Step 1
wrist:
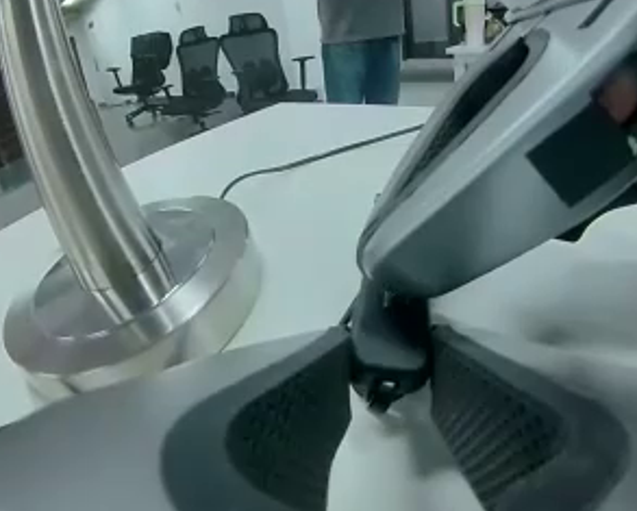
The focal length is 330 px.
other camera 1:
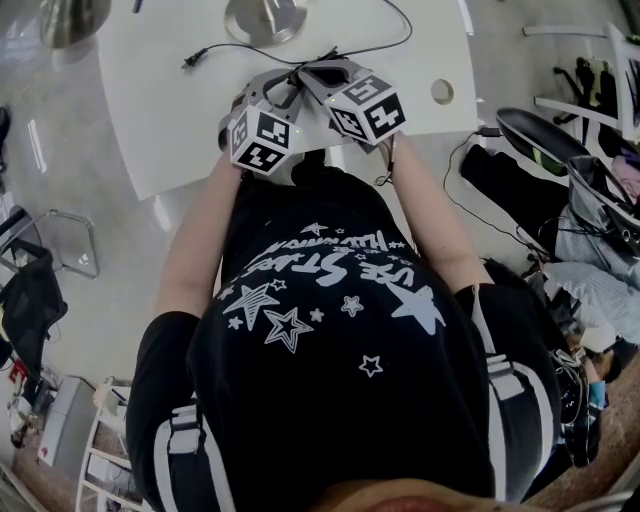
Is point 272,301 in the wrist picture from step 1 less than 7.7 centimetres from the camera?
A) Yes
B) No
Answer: B)
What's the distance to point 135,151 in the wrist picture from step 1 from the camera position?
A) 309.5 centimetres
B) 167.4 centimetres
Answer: A)
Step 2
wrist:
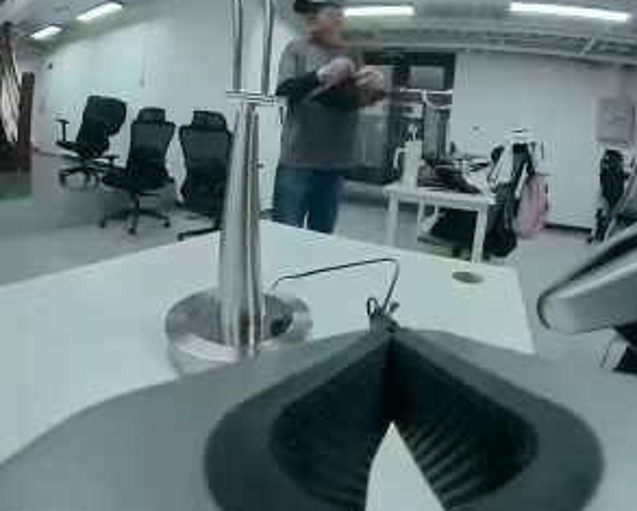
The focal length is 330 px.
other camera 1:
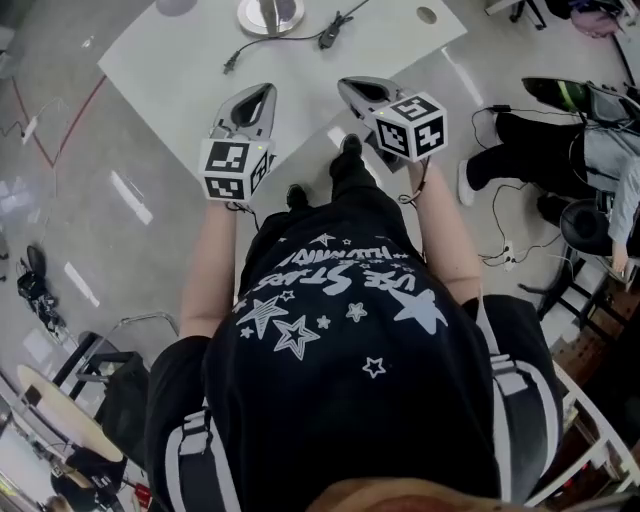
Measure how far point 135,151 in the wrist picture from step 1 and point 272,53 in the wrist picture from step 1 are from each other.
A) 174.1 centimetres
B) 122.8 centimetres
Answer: A)
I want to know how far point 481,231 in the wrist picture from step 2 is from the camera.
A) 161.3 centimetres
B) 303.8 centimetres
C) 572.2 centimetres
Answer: A)
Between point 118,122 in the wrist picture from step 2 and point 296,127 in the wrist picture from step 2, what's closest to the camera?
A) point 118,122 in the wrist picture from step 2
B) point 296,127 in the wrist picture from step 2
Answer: B)
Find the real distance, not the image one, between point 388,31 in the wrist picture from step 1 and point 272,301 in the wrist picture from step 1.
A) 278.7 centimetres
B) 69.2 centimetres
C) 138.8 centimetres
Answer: C)
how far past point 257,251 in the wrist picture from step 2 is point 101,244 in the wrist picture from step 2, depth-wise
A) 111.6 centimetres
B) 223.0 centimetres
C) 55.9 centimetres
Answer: B)
